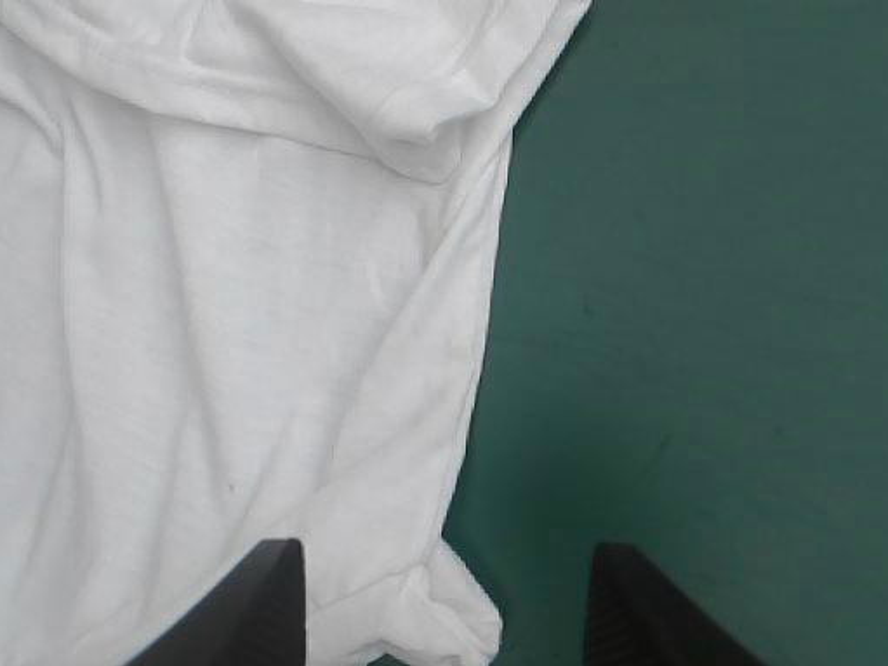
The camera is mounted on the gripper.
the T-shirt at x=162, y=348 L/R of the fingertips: Left.
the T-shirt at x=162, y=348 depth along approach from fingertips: 19.8 cm.
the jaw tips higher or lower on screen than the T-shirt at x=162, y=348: Lower.
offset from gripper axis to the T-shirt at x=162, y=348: Left 10.3 cm; down 3.0 cm.
